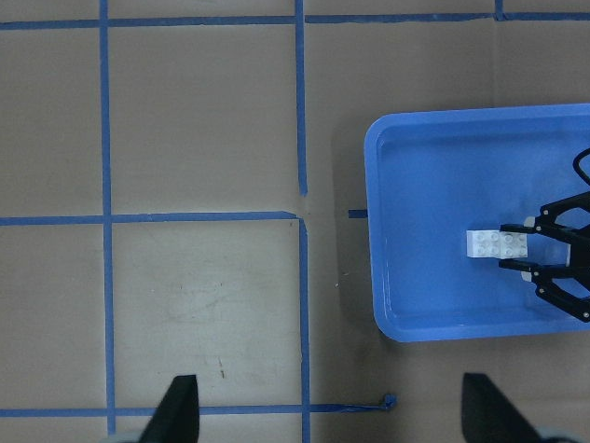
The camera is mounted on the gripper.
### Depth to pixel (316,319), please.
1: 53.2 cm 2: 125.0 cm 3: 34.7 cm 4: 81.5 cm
1: 53.2 cm

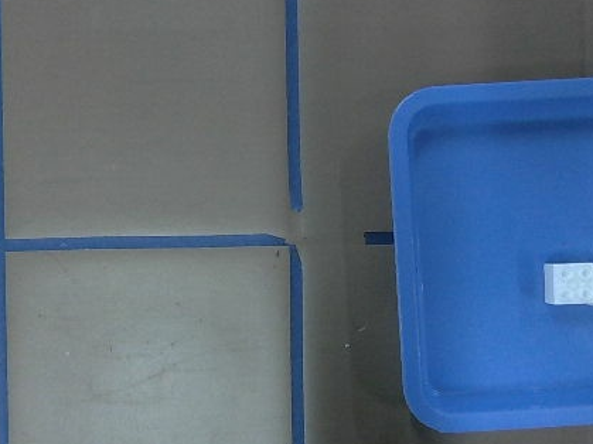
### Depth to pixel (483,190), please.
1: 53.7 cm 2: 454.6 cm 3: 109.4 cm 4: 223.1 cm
1: 53.7 cm

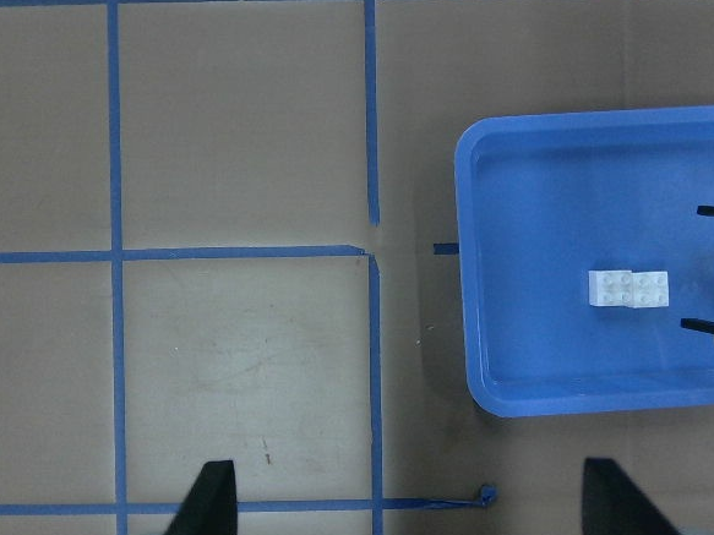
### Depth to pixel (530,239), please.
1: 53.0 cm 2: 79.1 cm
1: 53.0 cm

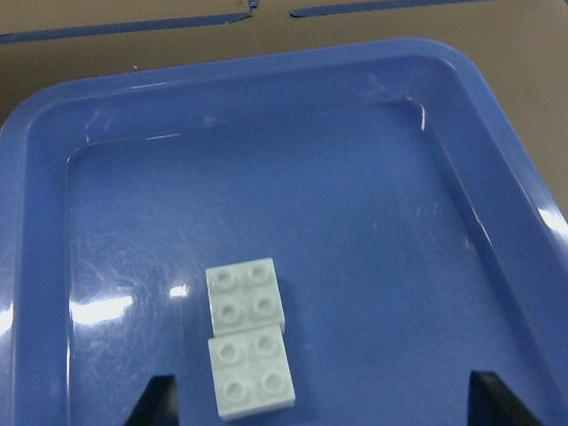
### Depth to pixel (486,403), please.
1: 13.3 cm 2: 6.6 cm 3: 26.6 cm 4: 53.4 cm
1: 13.3 cm

